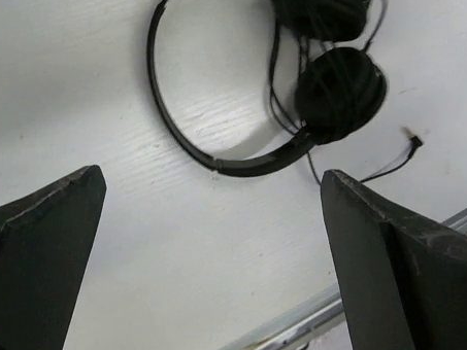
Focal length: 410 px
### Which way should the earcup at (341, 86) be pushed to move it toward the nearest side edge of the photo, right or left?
right

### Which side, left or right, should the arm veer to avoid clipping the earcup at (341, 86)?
left

